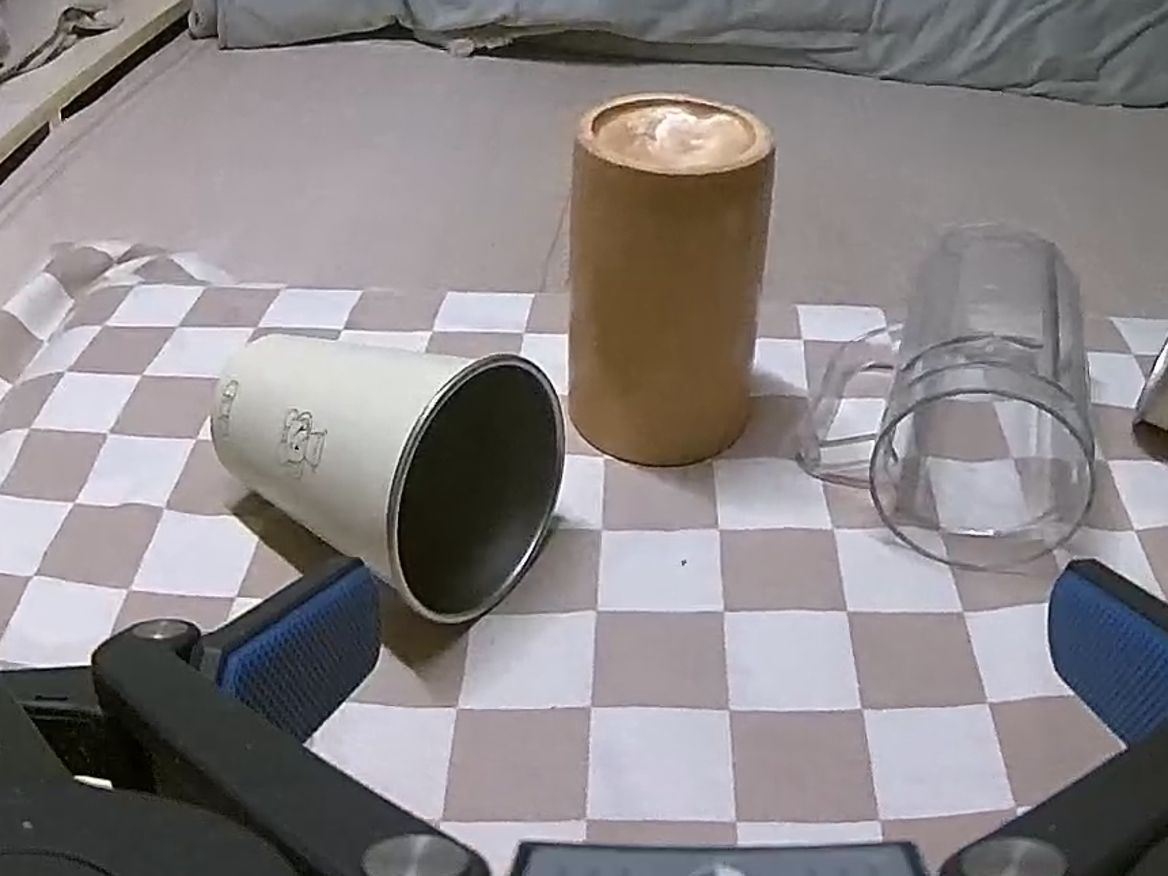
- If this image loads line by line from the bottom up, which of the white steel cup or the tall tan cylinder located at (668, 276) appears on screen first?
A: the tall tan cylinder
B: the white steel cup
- B
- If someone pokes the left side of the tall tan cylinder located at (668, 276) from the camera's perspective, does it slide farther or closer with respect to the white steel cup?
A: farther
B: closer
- A
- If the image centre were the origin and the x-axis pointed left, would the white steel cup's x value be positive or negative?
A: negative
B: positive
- B
